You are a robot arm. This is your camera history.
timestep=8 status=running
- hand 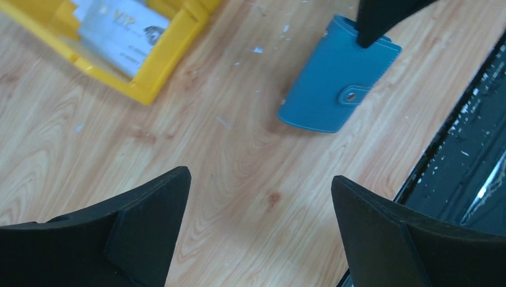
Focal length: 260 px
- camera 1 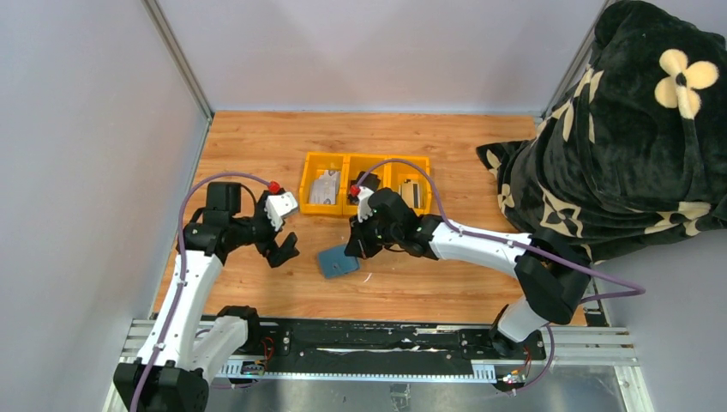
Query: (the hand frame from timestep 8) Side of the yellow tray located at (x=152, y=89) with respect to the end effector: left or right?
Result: left
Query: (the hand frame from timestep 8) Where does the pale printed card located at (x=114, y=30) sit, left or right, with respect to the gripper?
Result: left
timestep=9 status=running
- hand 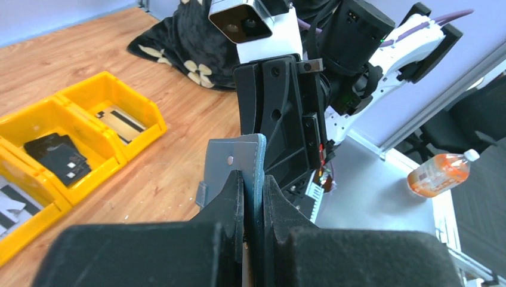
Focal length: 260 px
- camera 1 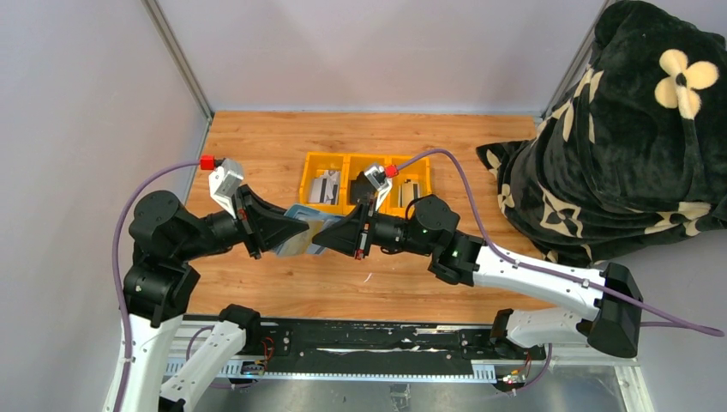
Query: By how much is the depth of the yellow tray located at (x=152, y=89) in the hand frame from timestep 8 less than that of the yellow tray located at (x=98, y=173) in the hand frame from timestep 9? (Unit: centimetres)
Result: 19.1
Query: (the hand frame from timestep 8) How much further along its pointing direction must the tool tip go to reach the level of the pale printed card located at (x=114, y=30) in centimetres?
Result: 20.7
